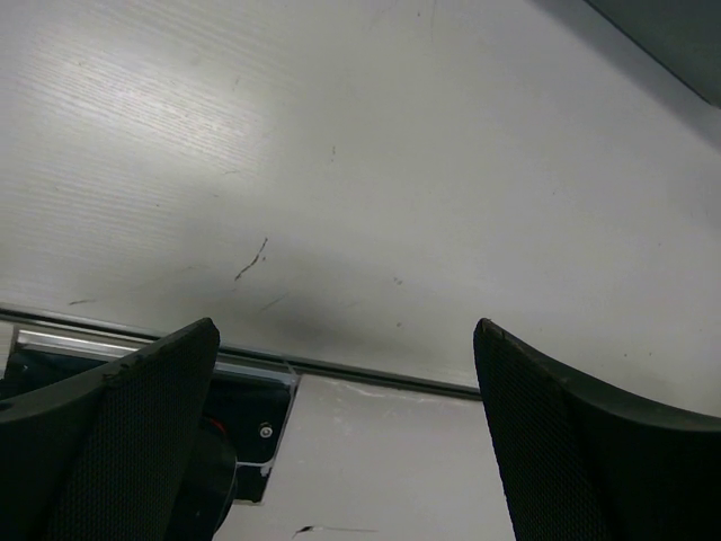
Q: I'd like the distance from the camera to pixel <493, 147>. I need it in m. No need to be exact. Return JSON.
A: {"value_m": 0.38}
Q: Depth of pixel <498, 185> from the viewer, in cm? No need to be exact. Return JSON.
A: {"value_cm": 39}
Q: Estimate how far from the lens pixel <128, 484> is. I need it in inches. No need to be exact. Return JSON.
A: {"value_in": 4}
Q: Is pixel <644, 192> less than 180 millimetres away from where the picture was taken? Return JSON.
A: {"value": false}
